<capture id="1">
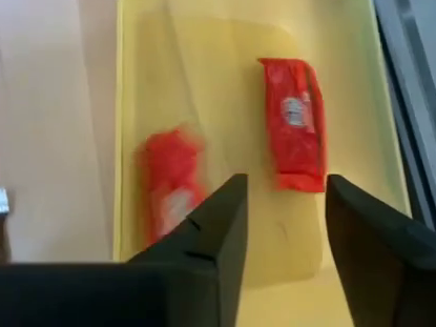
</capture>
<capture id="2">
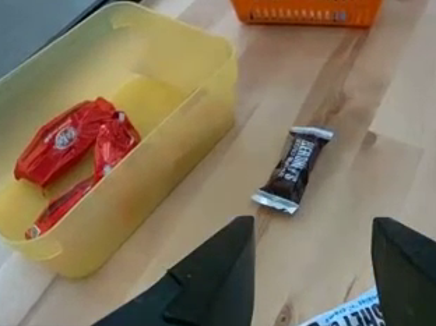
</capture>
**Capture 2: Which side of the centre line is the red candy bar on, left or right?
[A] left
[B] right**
[A] left

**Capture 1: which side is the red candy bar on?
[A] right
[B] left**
[A] right

